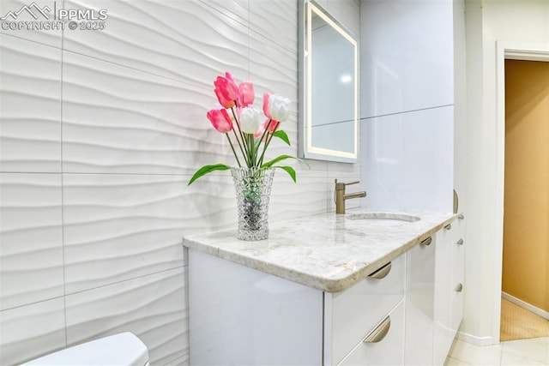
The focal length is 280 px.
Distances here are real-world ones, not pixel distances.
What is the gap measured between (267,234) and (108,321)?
1.54ft

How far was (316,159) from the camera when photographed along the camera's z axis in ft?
4.75

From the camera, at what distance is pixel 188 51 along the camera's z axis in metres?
0.89

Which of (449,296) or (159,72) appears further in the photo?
(449,296)

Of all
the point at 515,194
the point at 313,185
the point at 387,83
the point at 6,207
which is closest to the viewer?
the point at 6,207

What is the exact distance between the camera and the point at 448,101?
5.10 ft

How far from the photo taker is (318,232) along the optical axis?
97 cm

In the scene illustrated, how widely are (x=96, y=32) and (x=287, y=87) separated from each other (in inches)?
30.7

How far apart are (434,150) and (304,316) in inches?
55.4

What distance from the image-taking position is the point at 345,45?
1.66 metres

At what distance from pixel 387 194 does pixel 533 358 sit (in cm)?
125

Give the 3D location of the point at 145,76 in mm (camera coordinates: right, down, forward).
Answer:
(-360, -297, 786)

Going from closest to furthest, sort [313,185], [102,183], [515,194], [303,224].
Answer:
[102,183]
[303,224]
[313,185]
[515,194]

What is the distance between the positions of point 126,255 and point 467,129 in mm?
2022

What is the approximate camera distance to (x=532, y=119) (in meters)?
2.24

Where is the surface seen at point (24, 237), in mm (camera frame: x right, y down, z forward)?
(-526, 115, 592)

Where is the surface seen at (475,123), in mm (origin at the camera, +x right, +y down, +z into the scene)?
(1275, -375, 1784)

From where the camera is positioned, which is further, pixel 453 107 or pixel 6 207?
pixel 453 107

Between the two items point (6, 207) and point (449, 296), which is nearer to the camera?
point (6, 207)

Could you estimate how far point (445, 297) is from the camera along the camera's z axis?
137 cm

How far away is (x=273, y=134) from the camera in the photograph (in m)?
0.87

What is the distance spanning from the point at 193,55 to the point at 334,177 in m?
0.99

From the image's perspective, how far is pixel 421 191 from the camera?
5.42 ft
